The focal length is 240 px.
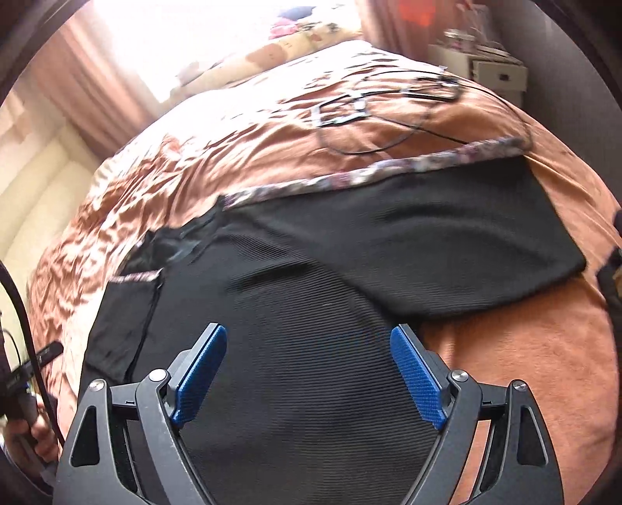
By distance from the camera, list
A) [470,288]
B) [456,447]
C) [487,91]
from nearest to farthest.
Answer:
1. [456,447]
2. [470,288]
3. [487,91]

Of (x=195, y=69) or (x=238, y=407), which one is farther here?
(x=195, y=69)

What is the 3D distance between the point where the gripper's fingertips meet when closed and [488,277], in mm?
147

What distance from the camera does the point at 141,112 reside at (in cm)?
101.8

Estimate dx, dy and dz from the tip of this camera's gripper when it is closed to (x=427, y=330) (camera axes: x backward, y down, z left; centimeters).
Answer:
(-3.5, 1.2, -8.5)

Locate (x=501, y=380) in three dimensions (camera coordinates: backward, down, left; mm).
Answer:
(-119, 79, -131)

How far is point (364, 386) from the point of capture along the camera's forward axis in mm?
158

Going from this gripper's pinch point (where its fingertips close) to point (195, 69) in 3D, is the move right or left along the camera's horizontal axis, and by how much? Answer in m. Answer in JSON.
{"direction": "left", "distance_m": 0.622}

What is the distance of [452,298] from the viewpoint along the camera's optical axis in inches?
6.57

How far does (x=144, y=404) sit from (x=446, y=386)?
0.320ft

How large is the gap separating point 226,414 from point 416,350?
0.569 ft

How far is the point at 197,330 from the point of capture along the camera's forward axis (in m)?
0.24

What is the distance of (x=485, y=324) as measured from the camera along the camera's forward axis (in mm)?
146

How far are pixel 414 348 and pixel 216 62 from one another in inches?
58.71

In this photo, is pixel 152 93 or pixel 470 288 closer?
pixel 470 288

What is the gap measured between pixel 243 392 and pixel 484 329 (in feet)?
0.65

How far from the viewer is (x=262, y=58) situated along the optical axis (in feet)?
3.12

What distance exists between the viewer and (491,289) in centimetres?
15.5

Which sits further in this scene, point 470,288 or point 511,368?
point 470,288

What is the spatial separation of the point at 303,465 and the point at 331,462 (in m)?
0.02

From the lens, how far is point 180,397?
6.4 centimetres

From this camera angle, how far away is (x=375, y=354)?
17.0 cm

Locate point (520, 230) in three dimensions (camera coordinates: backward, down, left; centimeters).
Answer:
(-16.6, -3.1, -19.3)

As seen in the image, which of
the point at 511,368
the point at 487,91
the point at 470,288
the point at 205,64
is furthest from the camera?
the point at 205,64

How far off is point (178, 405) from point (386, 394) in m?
0.14

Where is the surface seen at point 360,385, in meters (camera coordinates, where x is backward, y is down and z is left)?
(-0.159, 0.086, -0.036)

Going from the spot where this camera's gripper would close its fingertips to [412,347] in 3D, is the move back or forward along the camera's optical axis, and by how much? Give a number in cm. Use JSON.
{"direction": "back", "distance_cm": 3.4}
